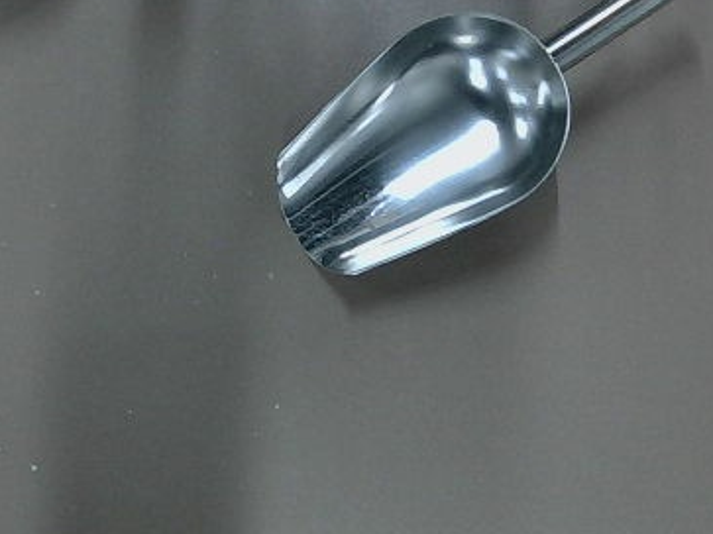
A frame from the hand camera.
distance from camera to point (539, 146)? Approximately 42.0 centimeters
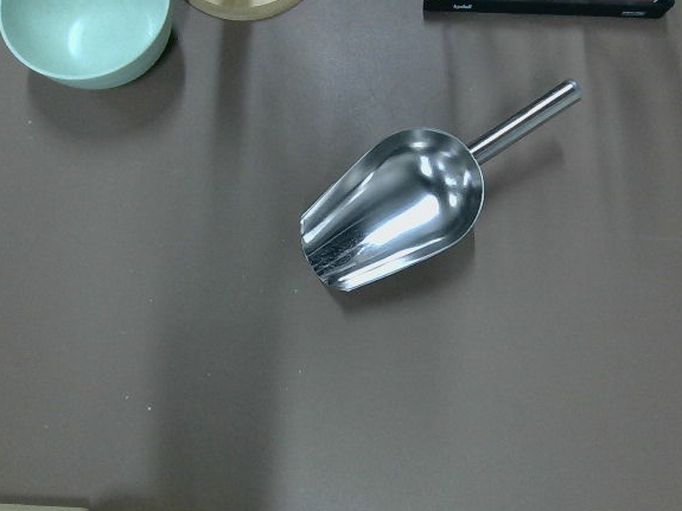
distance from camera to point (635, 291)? Approximately 43.1 centimeters
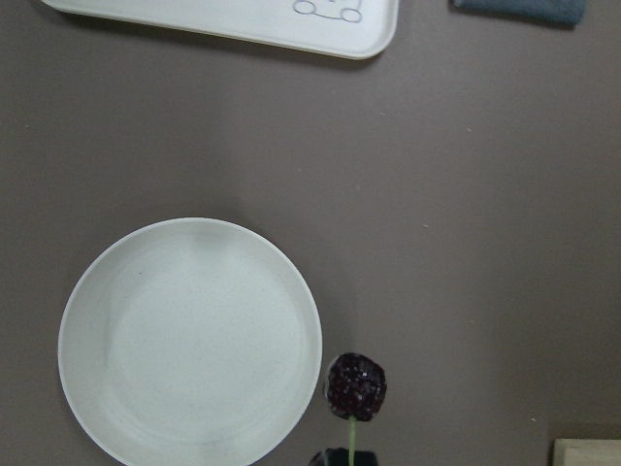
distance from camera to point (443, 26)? Approximately 39.8 centimeters
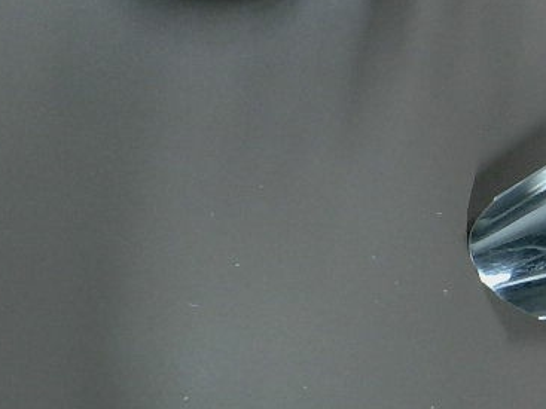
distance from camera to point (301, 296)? Approximately 38.0 centimeters
